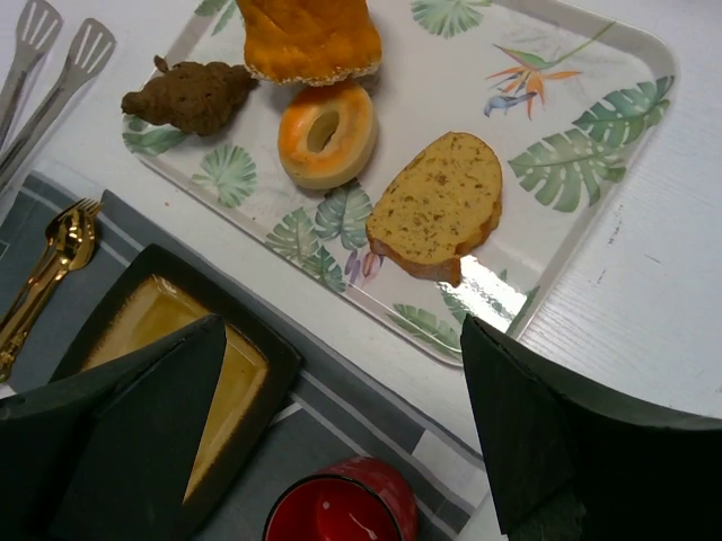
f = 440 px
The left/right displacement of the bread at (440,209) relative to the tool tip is 2.6 inches right.
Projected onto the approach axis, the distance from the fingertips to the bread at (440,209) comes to 6.9 inches.
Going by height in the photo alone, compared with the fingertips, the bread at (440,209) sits higher.
